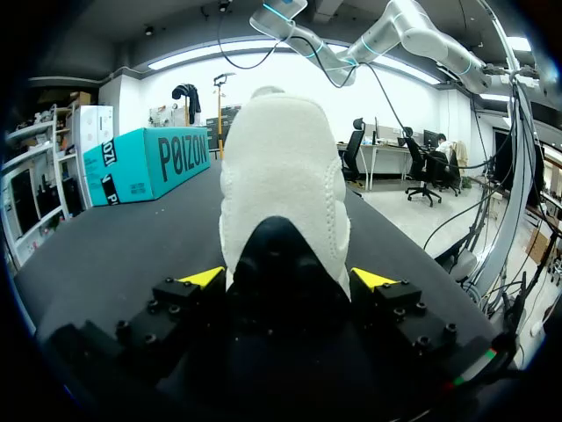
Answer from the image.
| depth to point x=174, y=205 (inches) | 11.6 |
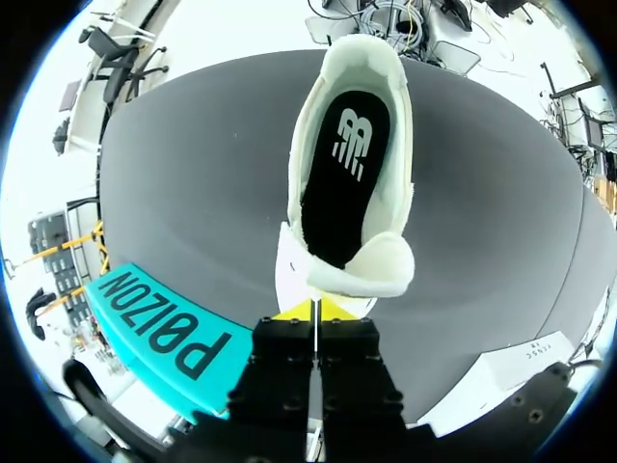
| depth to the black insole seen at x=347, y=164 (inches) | 6.4 |
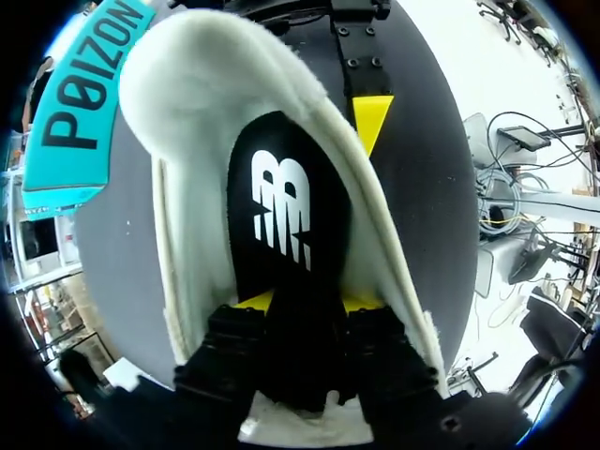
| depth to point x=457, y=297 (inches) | 4.9 |
